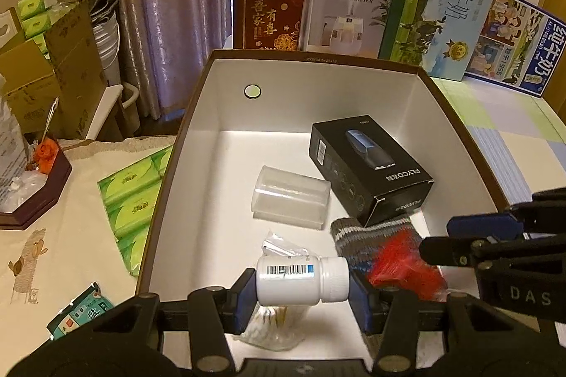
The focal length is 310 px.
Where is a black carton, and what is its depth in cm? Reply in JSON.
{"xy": [377, 183], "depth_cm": 27.7}
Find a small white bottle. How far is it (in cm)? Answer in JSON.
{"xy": [303, 280], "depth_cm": 14.1}
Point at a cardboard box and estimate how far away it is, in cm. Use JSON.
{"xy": [73, 74], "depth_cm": 70.9}
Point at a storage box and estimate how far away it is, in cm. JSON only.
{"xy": [347, 1], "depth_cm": 41.9}
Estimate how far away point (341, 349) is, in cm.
23.0
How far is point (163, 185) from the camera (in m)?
0.177
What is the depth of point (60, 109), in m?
0.667
